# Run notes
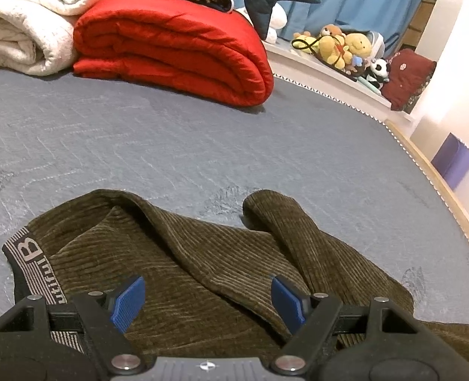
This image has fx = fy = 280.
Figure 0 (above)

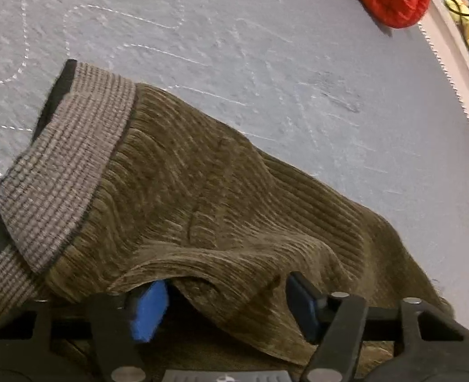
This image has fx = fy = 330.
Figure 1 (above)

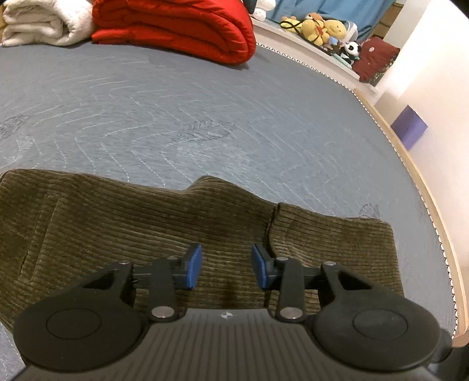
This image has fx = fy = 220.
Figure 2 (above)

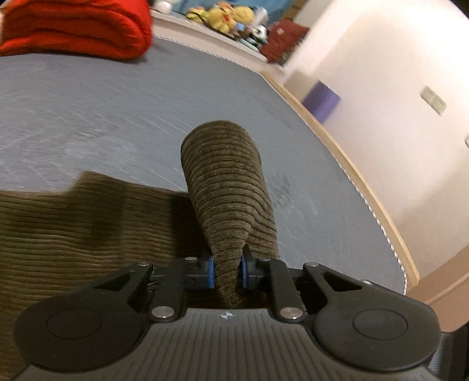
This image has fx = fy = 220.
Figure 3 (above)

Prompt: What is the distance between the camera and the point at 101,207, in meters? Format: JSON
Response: {"value_m": 0.203}

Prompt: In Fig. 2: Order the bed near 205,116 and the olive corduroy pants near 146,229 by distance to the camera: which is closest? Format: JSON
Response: {"value": "olive corduroy pants"}

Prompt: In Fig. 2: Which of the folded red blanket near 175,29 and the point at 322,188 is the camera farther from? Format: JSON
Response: {"value": "folded red blanket near 175,29"}

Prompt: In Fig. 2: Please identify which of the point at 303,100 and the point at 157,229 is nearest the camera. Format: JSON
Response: {"value": "point at 157,229"}

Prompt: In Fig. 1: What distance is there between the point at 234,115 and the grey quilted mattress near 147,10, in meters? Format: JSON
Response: {"value_m": 0.124}

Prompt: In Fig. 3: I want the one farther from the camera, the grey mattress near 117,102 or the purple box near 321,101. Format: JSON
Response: {"value": "purple box"}

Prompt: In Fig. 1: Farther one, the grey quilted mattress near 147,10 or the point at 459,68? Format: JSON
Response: {"value": "point at 459,68"}

